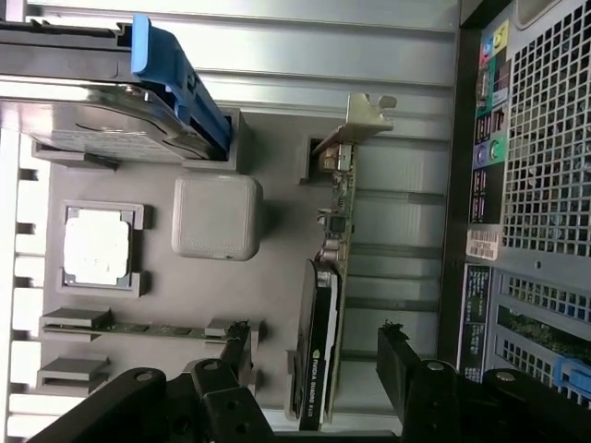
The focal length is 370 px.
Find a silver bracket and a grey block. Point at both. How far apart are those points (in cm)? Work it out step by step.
Silver bracket: at (365, 121), depth ~ 14.0 cm
Grey block: at (217, 217), depth ~ 12.0 cm
Offset across the image ~ 6.5 cm
Depth offset = 14.0 - 12.0 = 2.0 cm
Distance = sqrt(offset across the image**2 + depth offset**2) = sqrt(6.5**2 + 2.0**2) = 6.8 cm
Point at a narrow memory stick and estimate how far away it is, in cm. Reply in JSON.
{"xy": [139, 325], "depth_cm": 25.4}
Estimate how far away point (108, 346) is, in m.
0.261
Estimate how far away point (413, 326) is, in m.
0.268
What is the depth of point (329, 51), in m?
0.264
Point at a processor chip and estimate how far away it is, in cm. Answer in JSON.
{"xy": [97, 244], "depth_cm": 24.4}
